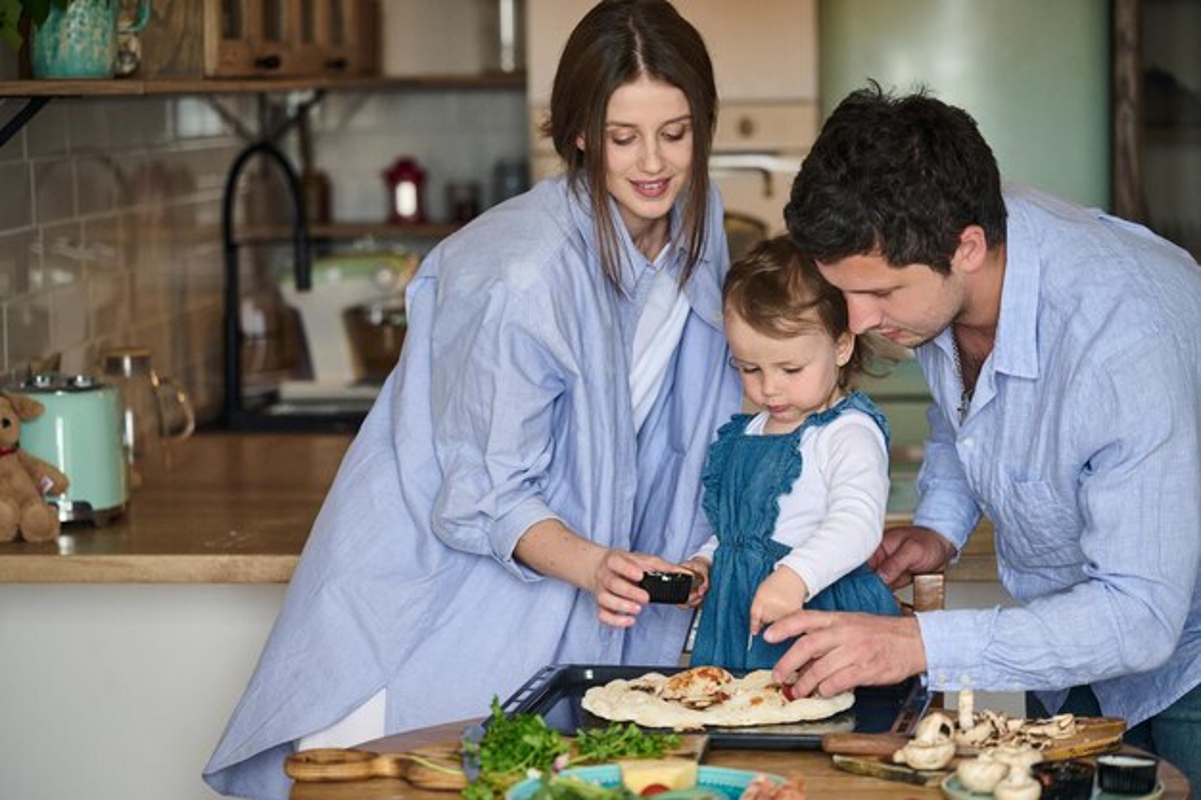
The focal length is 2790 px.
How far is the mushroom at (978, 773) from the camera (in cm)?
249.8
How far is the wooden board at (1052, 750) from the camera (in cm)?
260.8
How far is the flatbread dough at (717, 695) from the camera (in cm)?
274.0
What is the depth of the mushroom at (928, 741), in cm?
258.3
